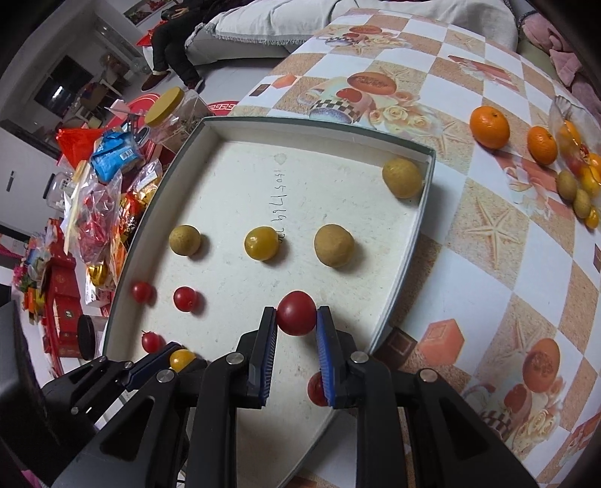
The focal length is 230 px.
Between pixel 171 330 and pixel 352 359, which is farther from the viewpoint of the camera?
pixel 171 330

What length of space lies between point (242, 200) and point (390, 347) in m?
0.155

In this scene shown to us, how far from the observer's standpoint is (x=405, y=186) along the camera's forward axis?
0.128 m

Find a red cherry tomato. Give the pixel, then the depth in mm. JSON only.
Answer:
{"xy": [297, 312], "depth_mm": 115}

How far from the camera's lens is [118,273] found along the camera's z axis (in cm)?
36.1

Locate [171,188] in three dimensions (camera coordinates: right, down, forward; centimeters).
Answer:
(-11.7, -6.5, 19.1)

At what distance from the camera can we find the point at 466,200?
130mm

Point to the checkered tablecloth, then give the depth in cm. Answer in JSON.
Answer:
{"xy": [488, 233], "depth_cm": 11.9}

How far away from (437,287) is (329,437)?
125 millimetres

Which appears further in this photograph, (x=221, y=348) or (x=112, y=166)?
(x=112, y=166)

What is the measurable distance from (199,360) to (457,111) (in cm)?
31.0

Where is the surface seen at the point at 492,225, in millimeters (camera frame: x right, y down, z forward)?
(141, -22, 119)

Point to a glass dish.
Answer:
(575, 128)

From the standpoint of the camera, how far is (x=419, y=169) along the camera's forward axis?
0.430ft

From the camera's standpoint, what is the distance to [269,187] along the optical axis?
17.7 cm

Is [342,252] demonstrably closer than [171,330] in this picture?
Yes

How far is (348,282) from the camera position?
142mm

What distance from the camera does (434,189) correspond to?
0.140 metres

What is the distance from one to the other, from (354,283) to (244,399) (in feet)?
0.321

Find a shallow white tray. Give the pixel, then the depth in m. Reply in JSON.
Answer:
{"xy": [210, 131], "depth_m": 0.200}

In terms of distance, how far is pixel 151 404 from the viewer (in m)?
0.053
